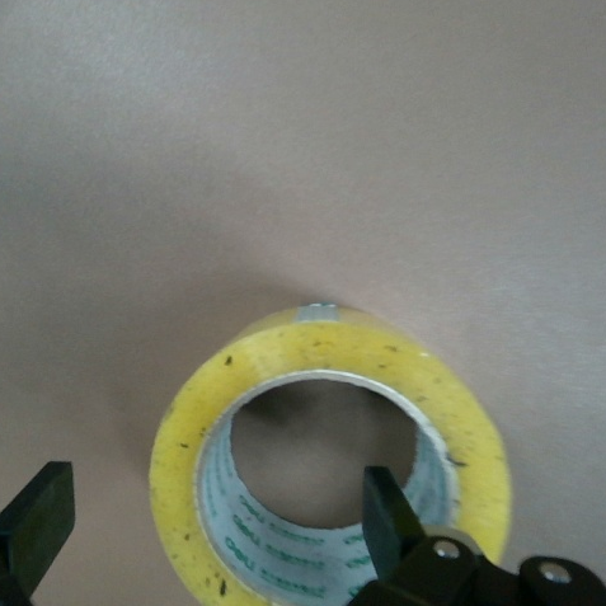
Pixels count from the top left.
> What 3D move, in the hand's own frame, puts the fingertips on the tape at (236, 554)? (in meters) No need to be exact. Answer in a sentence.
The fingertips will meet the tape at (236, 554) after a gripper-frame move of 0.01 meters to the right, 0.02 meters down and 0.01 meters back.
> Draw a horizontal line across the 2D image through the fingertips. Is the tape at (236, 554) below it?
Yes.
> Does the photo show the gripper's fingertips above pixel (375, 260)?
No.
